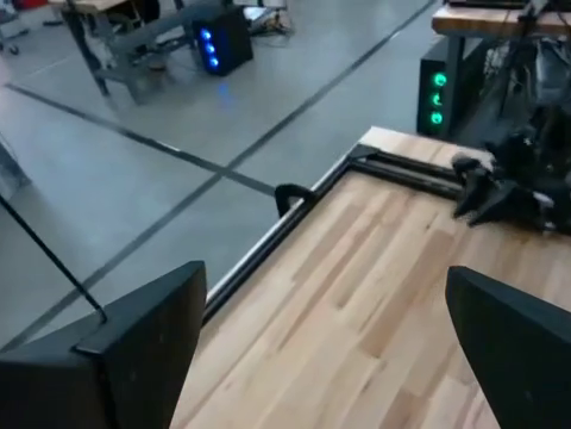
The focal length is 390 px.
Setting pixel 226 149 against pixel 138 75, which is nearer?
pixel 226 149

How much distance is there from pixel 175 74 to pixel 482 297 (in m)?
4.200

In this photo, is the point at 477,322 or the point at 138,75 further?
the point at 138,75

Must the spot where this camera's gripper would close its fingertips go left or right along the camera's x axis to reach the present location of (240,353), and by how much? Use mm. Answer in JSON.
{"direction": "left", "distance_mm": 84}

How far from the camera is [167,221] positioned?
2.245 metres

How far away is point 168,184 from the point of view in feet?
8.282

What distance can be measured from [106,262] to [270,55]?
8.871ft

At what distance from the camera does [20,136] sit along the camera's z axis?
11.081ft

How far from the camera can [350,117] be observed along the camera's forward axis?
279.8cm

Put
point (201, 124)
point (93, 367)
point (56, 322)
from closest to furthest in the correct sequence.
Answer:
point (93, 367) → point (56, 322) → point (201, 124)

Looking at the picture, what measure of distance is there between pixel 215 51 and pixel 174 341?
3801 millimetres

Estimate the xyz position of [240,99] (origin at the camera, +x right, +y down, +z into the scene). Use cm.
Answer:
(-37.5, -97.0, 327.5)

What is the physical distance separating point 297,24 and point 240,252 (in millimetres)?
3463

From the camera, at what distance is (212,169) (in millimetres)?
2568

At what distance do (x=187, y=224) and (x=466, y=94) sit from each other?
1.729m

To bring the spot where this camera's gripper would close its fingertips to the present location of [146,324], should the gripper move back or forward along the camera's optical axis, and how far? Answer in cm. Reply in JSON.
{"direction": "back", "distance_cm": 3.6}

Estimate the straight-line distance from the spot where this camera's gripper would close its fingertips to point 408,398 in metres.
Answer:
0.498

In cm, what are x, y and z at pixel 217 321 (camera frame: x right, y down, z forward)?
(-11.7, 18.4, 66.5)

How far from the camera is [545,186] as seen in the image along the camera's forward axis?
0.473 metres

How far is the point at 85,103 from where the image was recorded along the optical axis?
12.077ft

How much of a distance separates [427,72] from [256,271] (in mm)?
1900

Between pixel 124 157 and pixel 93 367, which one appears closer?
pixel 93 367

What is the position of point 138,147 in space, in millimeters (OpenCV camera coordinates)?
(-1108, -507, 2943)

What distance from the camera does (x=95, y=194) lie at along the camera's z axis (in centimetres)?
256.5

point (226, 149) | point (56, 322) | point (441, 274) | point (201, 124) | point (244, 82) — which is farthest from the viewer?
point (244, 82)

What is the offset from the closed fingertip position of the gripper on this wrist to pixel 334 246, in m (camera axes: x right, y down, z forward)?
(0.082, 0.041, 0.636)

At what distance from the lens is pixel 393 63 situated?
10.922 ft
